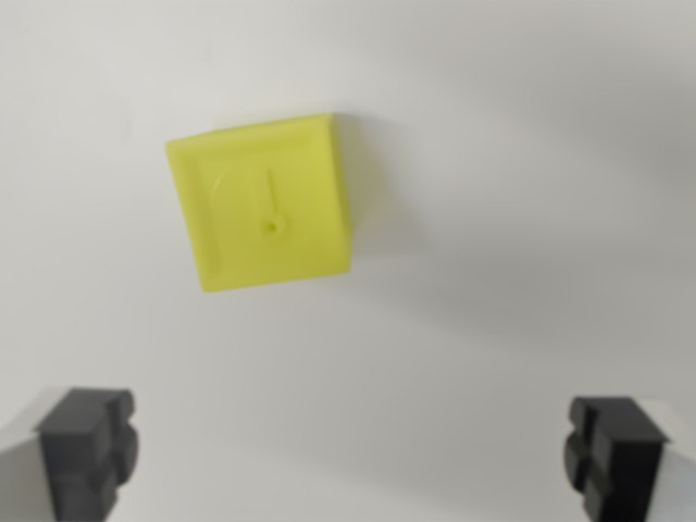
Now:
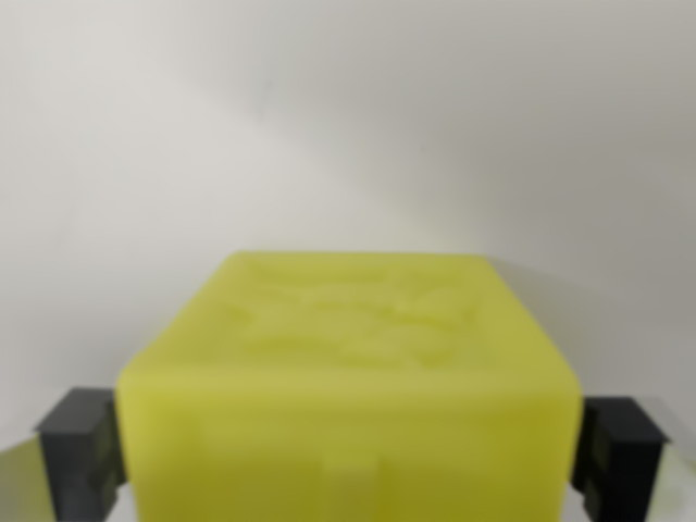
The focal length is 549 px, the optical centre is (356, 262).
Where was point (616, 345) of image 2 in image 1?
[408, 146]
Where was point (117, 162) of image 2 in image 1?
[147, 94]
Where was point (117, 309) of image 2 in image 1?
[159, 170]
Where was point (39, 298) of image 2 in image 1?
[120, 171]
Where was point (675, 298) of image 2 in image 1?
[431, 116]
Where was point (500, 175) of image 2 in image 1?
[330, 67]
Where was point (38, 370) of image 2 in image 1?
[125, 211]
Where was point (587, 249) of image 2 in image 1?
[381, 98]
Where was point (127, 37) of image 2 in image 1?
[143, 32]
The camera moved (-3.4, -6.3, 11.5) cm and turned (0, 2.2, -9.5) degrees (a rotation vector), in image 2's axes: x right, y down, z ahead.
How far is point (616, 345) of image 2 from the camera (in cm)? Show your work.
Match in image 1: (408, 146)
Lens distortion: small
Without the rotation = (408, 146) rotated by (0, -2.2, 9.5) degrees = (405, 155)
Disparity in x = 405 - 616 = -211 px
Pixels from centre = 405 - 356 = 49 px
Depth = (focal length · move right - pixels from centre · move ahead) / disparity = (549 · (-3.4) - 49 · 11.5) / (-211) = (-1866.6 - 563.5) / (-211) = -2430.1 / (-211) = 11.5 cm
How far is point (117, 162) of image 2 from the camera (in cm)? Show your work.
Match in image 1: (147, 94)
Lens distortion: small
Without the rotation = (147, 94) rotated by (0, -2.2, 9.5) degrees = (154, 57)
Disparity in y = 57 - 162 = -105 px
Pixels from centre = 57 - 262 = -205 px
Depth = (focal length · move down - pixels from centre · move ahead) / disparity = (549 · (-6.3) - (-205) · 11.5) / (-105) = (-3458.7 - (-2357.5)) / (-105) = -1101.2 / (-105) = 10.5 cm
